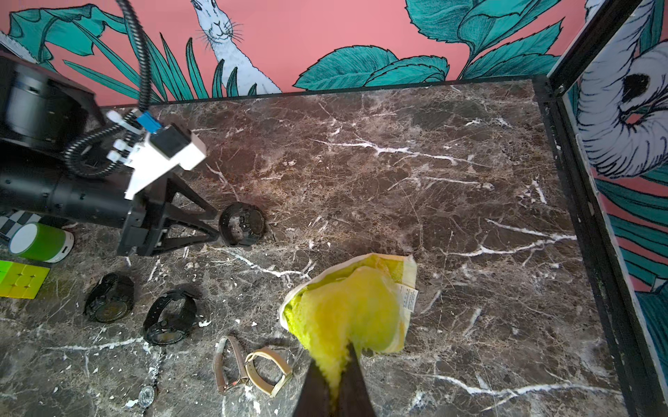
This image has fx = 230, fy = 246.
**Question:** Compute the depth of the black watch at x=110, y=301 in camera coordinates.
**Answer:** About 37.1 cm.

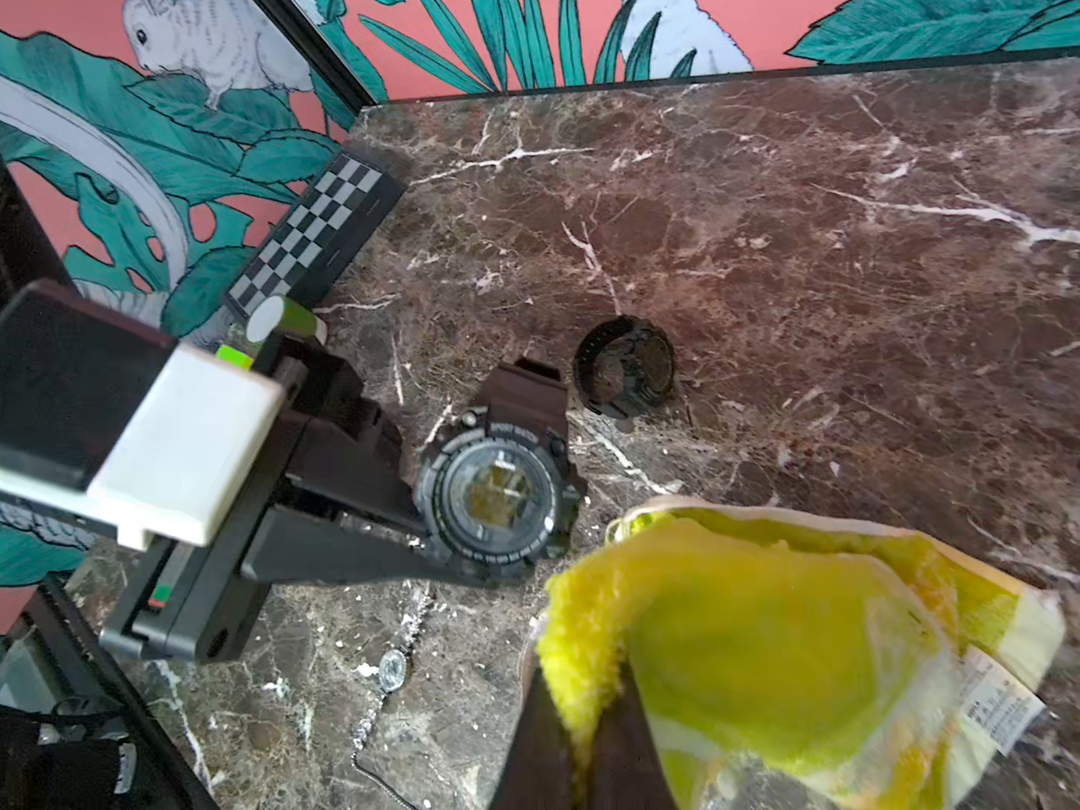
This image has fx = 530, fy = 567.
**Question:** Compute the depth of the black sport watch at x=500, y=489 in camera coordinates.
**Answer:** About 16.5 cm.

